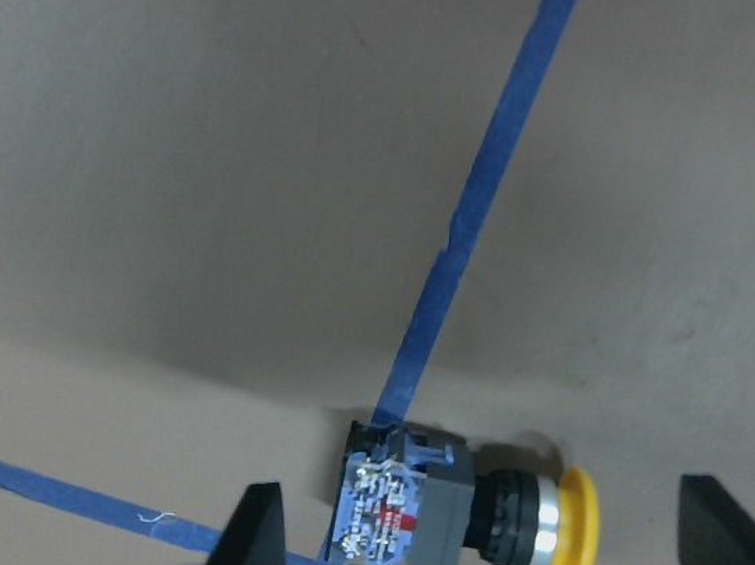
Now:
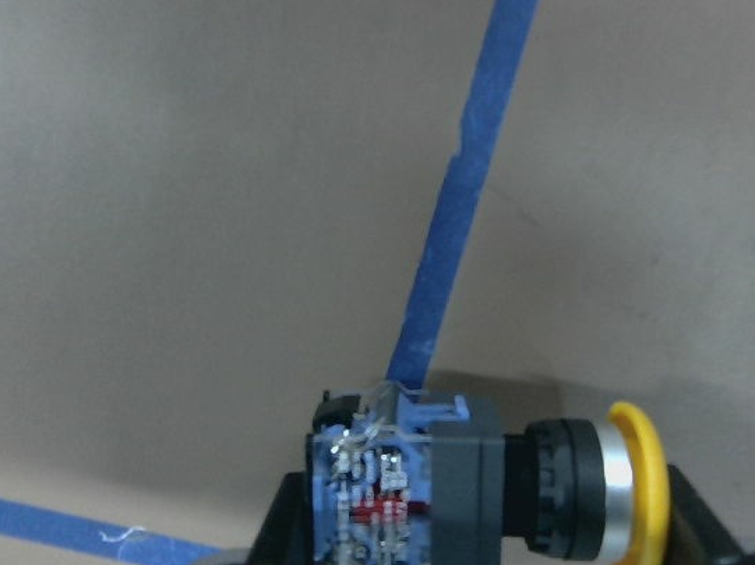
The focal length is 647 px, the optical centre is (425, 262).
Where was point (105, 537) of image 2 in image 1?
[142, 518]
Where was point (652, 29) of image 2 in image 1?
[606, 165]
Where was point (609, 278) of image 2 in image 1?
[556, 353]
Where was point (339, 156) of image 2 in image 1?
[353, 242]
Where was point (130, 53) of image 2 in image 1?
[198, 151]
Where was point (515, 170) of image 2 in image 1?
[489, 264]
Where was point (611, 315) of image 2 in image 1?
[556, 382]
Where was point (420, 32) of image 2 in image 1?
[424, 153]
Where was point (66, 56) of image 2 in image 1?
[148, 150]
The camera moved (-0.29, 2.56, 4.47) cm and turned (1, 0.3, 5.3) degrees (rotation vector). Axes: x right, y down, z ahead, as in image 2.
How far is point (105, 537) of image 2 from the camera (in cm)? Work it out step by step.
In image 1: (142, 518)
Lens distortion: small
With the camera's turn undone = (142, 518) rotated by (-1, -0.3, -5.3) degrees = (161, 557)
Parallax in x = 161 - 105 = 56 px
Pixels from centre = 161 - 425 = -264 px
Depth = (focal length · move right - pixels from centre · move ahead) / parallax = (647 · (-0.29) - (-264) · 4.47) / 56 = (-187.63 - (-1180.08)) / 56 = 992.45 / 56 = 17.7 cm
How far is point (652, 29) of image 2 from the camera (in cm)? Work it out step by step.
In image 1: (606, 165)
Lens distortion: small
With the camera's turn undone = (606, 165) rotated by (-1, -0.3, -5.3) degrees = (593, 161)
Parallax in y = 161 - 29 = 132 px
Pixels from centre = 161 - 262 = -101 px
Depth = (focal length · move down - pixels from centre · move ahead) / parallax = (647 · 2.56 - (-101) · 4.47) / 132 = (1656.32 - (-451.47)) / 132 = 2107.79 / 132 = 16.0 cm
